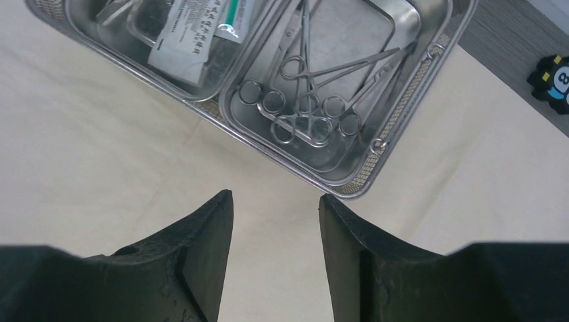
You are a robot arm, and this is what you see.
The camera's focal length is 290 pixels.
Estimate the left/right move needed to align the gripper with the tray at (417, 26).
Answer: That's 167 mm to the right.
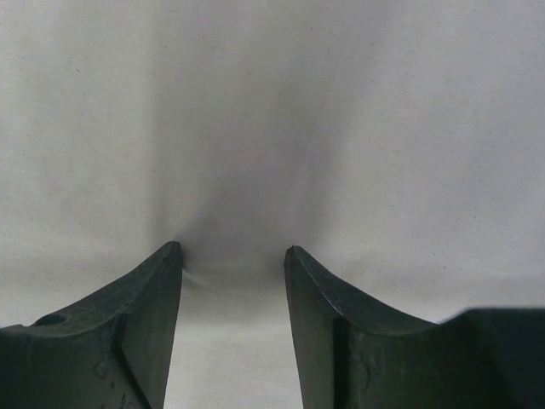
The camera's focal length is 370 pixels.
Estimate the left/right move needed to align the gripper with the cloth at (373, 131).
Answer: That's 51 mm to the right.
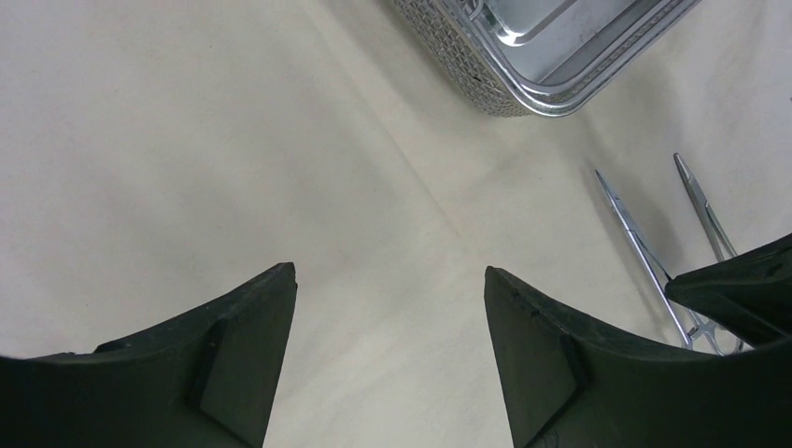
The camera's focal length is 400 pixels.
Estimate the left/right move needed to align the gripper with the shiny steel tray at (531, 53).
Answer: That's 88 mm to the right.
